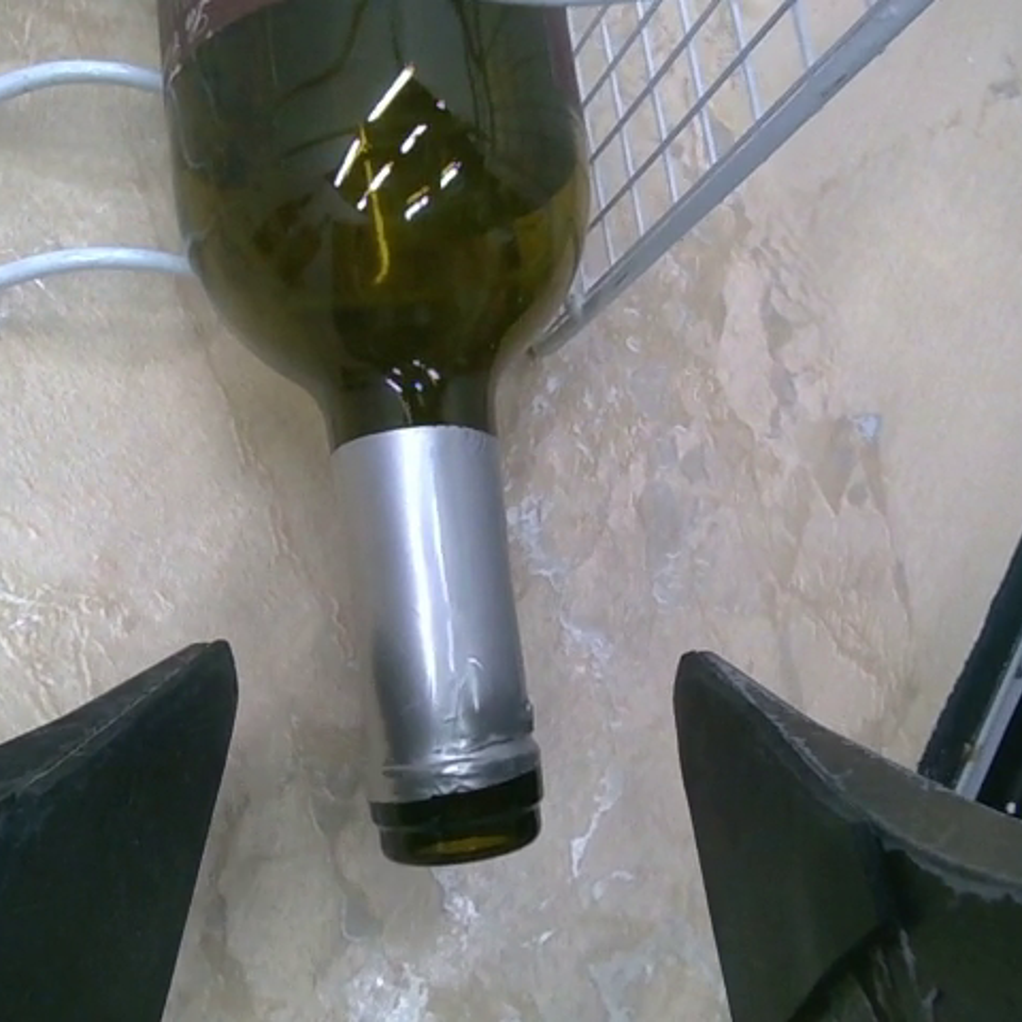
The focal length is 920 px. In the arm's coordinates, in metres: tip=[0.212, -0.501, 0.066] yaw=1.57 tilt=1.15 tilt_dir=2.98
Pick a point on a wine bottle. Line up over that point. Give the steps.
Wine bottle: pixel (377, 139)
Spot straight below the gripper: (453, 666)
Gap right in the image: about -0.022 m
Gap up in the image: about 0.075 m
Image right, in the arm's axes = (cos(yaw), sin(yaw)) = (cos(1.57), sin(1.57)) = (0.001, 1.000)
Image up, in the arm's axes = (-sin(yaw), cos(yaw)) = (-1.000, 0.001)
Move = gap right * image right + gap up * image up = -0.022 * (0.001, 1.000) + 0.075 * (-1.000, 0.001) = (-0.075, -0.022) m
New position = tip + move = (0.212, -0.501) + (-0.075, -0.022) = (0.137, -0.523) m
Length of the move = sqrt((-0.075)^2 + (-0.022)^2) = 0.078 m
Lined up before the move (within 0.02 m)? 0.078 >= 0.02, so no
